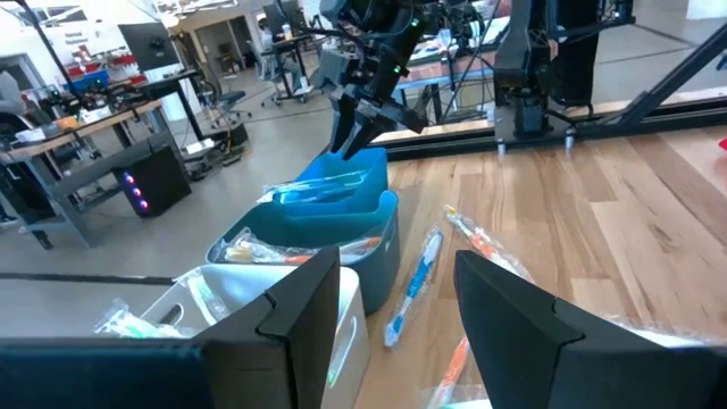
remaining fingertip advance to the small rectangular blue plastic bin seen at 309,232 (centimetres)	36.0
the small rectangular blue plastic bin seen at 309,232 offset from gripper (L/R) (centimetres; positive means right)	-8.7
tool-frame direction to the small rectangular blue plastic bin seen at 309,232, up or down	down
